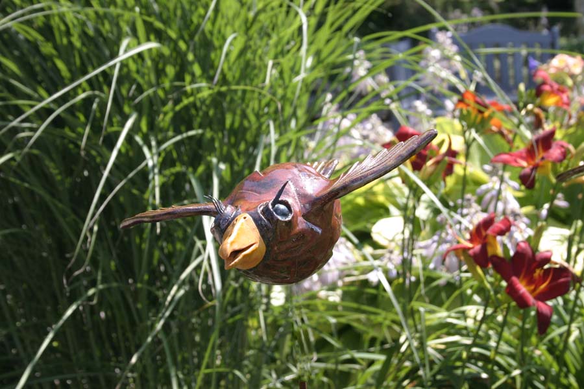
Query: How wide do my fingers need to spread to hold the red daylily flower at column 533, row 281 in m? Answer in a sentence.
Result: The red daylily flower at column 533, row 281 measures 0.10 metres across.
Query: Length of the straight line joining the orange daylily flower at column 485, row 111 and the metal bird sculpture at column 287, row 212 in m? Answer in a sentence.
Result: The distance from the orange daylily flower at column 485, row 111 to the metal bird sculpture at column 287, row 212 is 0.81 metres.
Query: How much does the orange daylily flower at column 485, row 111 measure along its longest side in m? Answer in a sentence.
Result: At full length, the orange daylily flower at column 485, row 111 measures close to 0.11 metres.
Query: whats closer to the camera the orange daylily flower at column 485, row 111 or the metal bird sculpture
Answer in a sentence.
Result: Comparing how far the orange daylily flower at column 485, row 111 and the metal bird sculpture are from the camera, the nearer is the metal bird sculpture.
Query: What does the metal bird sculpture measure lengthwise in m? Answer in a sentence.
Result: The length of the metal bird sculpture is about 0.36 metres.
Query: What's the camera depth reading for the red daylily flower at column 533, row 281 in m? Answer in a sentence.
Result: The camera is separated from the red daylily flower at column 533, row 281 by 1.64 metres.
